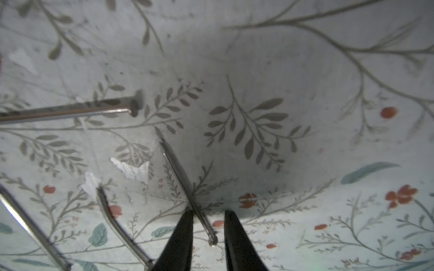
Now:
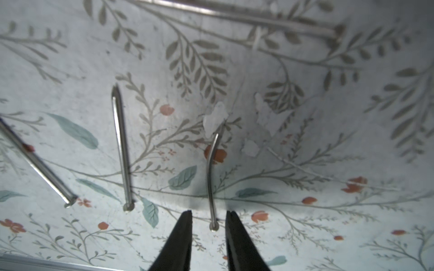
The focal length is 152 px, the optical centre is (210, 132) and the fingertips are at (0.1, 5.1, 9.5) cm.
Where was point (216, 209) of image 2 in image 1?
[144, 252]
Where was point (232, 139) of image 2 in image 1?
[117, 195]
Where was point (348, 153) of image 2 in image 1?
[220, 178]
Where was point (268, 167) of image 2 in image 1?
[162, 207]
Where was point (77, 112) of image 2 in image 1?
out of view
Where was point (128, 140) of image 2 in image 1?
[34, 219]
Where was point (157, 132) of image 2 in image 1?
[53, 207]
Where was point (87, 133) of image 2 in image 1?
out of view
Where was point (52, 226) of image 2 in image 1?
out of view
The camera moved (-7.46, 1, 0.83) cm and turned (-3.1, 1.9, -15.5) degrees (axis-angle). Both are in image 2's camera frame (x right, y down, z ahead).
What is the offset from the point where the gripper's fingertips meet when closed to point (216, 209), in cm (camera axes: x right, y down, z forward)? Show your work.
Match in image 1: (144, 252)
Lens distortion: small
Corrected for the turn = (144, 252) rotated by (3.1, -1.9, 15.5) degrees = (112, 219)
Parallax in x = 112 - 216 = -104 px
Pixels from centre = 112 - 210 = -98 px
Depth = (focal length * move right - pixels from centre * move ahead) / parallax = (152 * (-7.46) - (-98) * 0.83) / (-104) = (-1133.92 - (-81.34)) / (-104) = -1052.58 / (-104) = 10.1 cm
Right of the camera: about 0.4 cm
Down from the camera: about 4.8 cm
Offset = (right, down, depth) - fingertips = (0.4, 4.8, 10.1) - (0.1, 5.1, 9.5) = (0.3, -0.3, 0.6) cm
Is that point where the fingertips would close? maybe
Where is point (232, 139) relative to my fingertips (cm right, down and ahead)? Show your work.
Match in image 1: (117, 195)
Lens distortion: small
Corrected for the turn = (117, 195) rotated by (3.1, -1.9, 15.5) degrees = (99, 159)
Parallax in x = 99 - 232 = -133 px
Pixels from centre = 99 - 210 = -111 px
Depth = (focal length * move right - pixels from centre * move ahead) / parallax = (152 * (-7.46) - (-111) * 0.83) / (-133) = (-1133.92 - (-92.13)) / (-133) = -1041.79 / (-133) = 7.8 cm
Right of the camera = (x - centre x) * depth / focal length = (232 - 210) * 7.8 / 152 = 1.1 cm
Down from the camera = (y - centre y) * depth / focal length = (139 - 132) * 7.8 / 152 = 0.4 cm
Offset = (right, down, depth) - fingertips = (1.1, 0.4, 7.8) - (0.1, 5.1, 9.5) = (1.0, -4.7, -1.7) cm
Is that point where the fingertips would close? no
